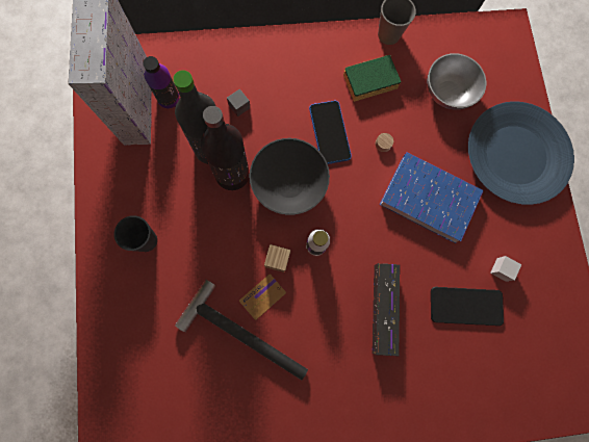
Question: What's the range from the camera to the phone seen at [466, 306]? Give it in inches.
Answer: 37.1in

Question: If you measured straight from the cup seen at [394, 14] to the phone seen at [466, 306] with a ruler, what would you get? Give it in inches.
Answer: 27.3in

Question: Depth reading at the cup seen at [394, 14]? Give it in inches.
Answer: 41.3in

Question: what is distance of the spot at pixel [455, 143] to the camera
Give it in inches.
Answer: 40.4in

